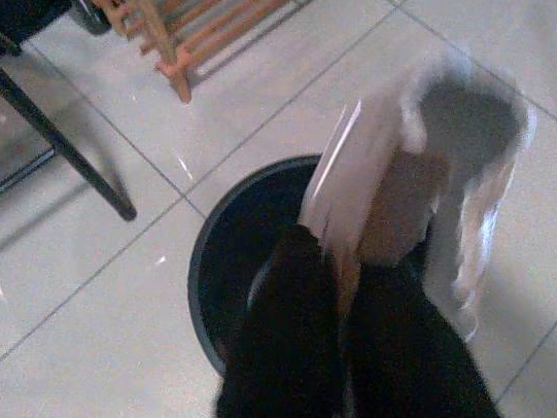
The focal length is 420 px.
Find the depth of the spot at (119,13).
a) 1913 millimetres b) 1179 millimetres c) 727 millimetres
c) 727 millimetres
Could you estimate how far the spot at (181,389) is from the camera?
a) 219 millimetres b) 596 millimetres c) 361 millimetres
b) 596 millimetres
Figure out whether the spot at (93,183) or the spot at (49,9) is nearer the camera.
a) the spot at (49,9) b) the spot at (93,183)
b) the spot at (93,183)
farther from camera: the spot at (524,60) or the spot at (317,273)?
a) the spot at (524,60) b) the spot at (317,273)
a) the spot at (524,60)
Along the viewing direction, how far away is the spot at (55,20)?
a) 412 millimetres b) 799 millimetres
b) 799 millimetres
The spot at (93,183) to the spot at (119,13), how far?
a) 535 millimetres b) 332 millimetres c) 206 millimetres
b) 332 millimetres
